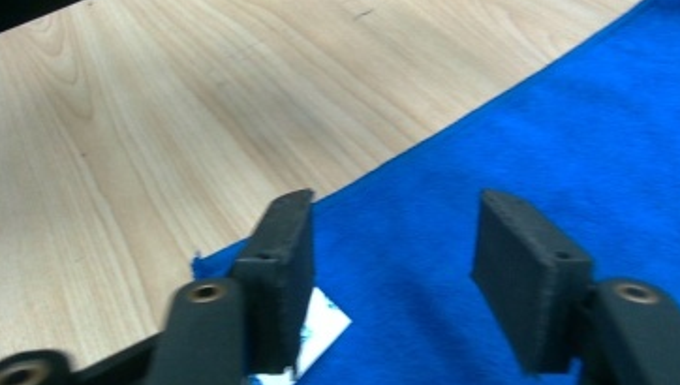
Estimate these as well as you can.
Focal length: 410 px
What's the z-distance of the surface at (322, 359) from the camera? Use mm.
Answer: Roughly 140 millimetres from the viewpoint.
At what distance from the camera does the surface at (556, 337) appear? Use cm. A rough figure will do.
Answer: Roughly 7 centimetres from the viewpoint.
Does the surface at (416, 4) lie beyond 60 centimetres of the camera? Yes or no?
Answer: No
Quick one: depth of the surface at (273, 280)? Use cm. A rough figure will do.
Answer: Roughly 7 centimetres.
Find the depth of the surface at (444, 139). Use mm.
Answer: It's roughly 191 millimetres from the lens.
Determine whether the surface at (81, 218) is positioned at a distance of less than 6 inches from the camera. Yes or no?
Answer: No
